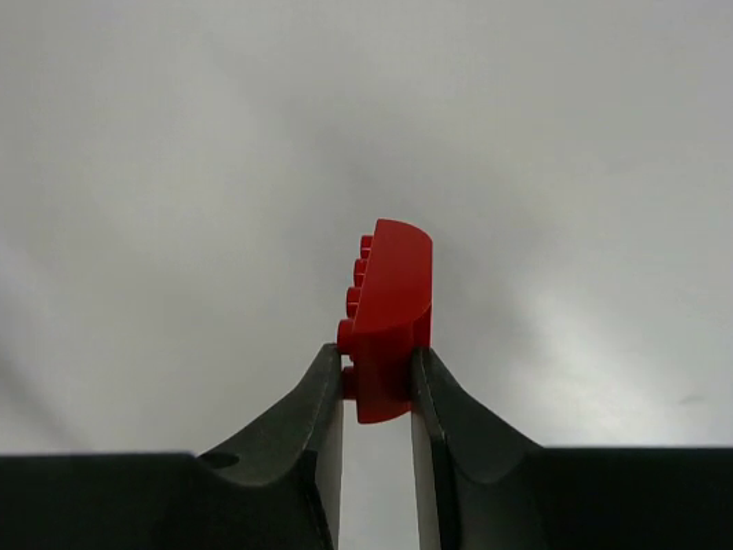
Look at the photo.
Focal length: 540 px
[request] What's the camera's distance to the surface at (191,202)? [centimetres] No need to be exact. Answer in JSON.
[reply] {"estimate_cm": 35}
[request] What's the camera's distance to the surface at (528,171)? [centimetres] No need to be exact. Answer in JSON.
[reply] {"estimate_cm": 30}
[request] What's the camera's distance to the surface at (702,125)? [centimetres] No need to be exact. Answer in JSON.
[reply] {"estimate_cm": 28}
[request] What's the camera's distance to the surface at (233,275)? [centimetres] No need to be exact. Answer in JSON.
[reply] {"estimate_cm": 34}
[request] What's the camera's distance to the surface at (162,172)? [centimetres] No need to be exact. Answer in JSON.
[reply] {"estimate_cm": 35}
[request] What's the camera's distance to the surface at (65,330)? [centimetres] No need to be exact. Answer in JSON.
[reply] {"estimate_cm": 37}
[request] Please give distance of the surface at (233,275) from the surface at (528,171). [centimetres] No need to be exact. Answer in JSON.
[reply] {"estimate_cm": 19}
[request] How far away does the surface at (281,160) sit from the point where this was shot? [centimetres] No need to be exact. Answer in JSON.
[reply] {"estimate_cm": 33}
